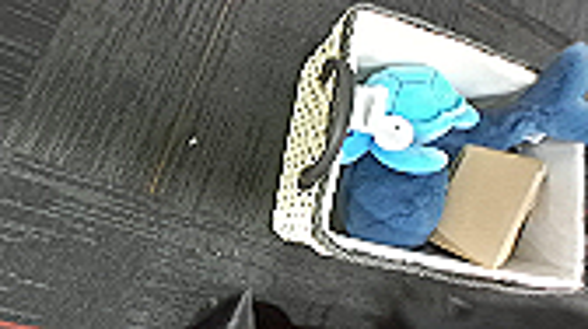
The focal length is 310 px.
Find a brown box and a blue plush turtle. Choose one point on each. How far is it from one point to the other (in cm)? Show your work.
Brown box: pixel (484, 204), depth ≈ 38.0 cm
Blue plush turtle: pixel (404, 113), depth ≈ 39.9 cm
Difference in the image plane ≈ 14.6 cm
Depth difference = 39.9 - 38.0 = 1.9 cm
Distance = √(difference in the image plane² + depth difference²) = √(14.6² + 1.9²) = 14.7 cm
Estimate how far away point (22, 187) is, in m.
0.394
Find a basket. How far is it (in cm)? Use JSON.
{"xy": [302, 141], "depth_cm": 43.0}
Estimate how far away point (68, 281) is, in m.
0.398
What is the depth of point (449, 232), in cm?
40.3
